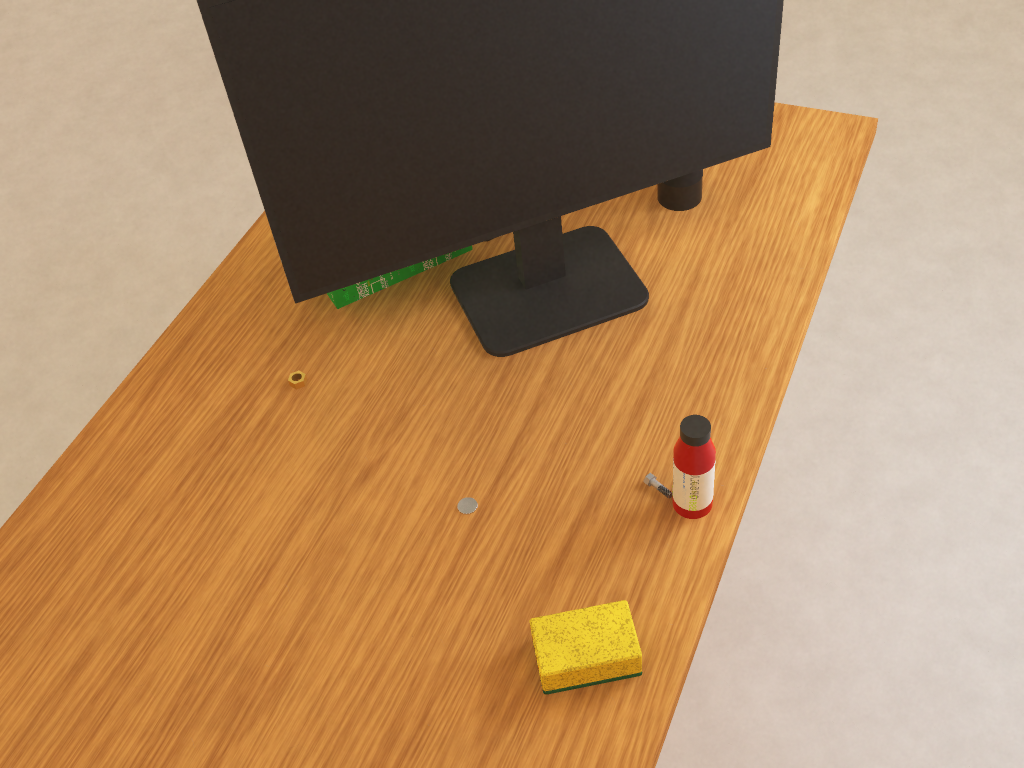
1. What's the distance to the coin at column 467, row 505 from the camera position? Use a full sentence.
Measured from the camera, the coin at column 467, row 505 is 124 centimetres away.
2. How much extra depth does the monitor at column 486, row 136 have over the sponge at column 586, row 647? Use a full sentence.
The difference in camera distance, the monitor at column 486, row 136 minus the sponge at column 586, row 647, is 18 centimetres.
3. Tell me the distance between the camera and the nut at column 295, row 377. Use a full sentence.
The scene depth at the nut at column 295, row 377 is 139 centimetres.
